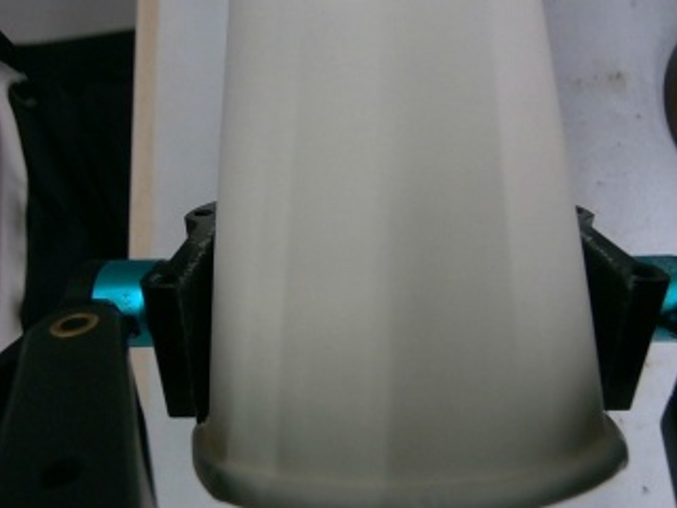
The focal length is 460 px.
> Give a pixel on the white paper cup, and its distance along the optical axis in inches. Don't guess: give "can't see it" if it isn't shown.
(396, 212), 2.6 inches
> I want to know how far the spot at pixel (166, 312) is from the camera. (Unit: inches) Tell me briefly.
The spot at pixel (166, 312) sits 3.0 inches from the camera.
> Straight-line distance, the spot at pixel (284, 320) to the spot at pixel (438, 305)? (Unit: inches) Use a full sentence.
Measured in 3D, the distance from the spot at pixel (284, 320) to the spot at pixel (438, 305) is 0.9 inches.
